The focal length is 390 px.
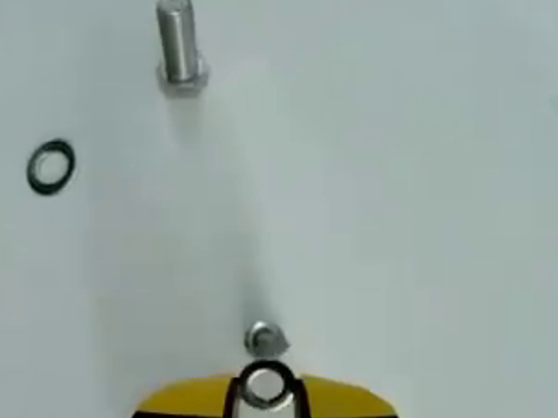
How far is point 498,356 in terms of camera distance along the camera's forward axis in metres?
0.207

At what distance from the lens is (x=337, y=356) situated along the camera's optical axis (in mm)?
196

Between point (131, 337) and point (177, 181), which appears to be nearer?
point (131, 337)

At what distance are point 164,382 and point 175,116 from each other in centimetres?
15.1

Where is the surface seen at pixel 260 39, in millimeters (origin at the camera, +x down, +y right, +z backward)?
(-117, -11, -253)

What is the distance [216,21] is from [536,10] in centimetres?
36.4

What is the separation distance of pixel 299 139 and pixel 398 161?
6.4 cm

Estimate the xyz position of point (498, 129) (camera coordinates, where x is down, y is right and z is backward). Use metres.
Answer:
(-0.060, 0.167, -0.261)

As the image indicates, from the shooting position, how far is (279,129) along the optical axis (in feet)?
0.761

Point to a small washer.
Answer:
(245,385)

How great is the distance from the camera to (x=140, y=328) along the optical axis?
0.611 feet

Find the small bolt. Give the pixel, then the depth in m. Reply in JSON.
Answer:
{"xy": [264, 339], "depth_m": 0.192}

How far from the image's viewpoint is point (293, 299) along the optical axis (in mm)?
202

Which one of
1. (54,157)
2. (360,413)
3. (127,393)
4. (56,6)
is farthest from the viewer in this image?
(56,6)

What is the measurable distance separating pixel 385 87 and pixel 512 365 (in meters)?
0.206

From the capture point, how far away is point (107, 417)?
0.169 metres

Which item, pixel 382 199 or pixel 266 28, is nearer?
pixel 382 199

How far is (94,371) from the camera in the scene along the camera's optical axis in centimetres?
17.5

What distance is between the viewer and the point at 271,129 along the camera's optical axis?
0.759 feet
